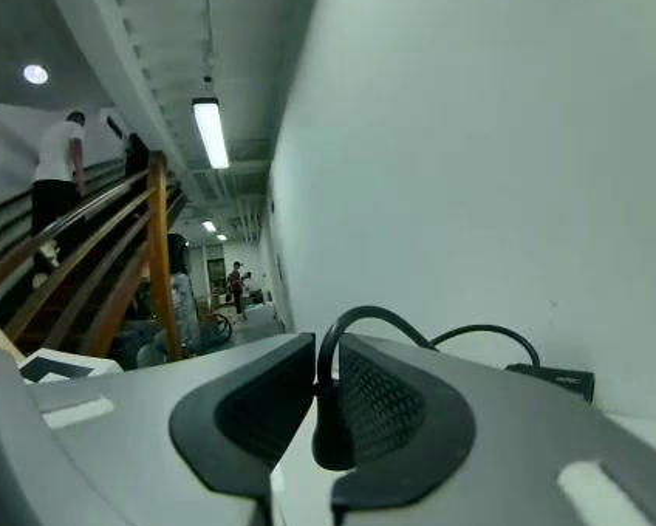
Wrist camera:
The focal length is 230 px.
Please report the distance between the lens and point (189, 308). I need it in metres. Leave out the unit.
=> 2.890
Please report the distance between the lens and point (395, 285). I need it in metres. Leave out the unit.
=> 0.607
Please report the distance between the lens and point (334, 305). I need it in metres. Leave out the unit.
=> 1.148
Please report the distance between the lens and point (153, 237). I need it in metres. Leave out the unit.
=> 2.057
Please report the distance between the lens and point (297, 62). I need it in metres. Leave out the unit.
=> 1.103
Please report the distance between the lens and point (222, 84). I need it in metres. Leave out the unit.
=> 1.625
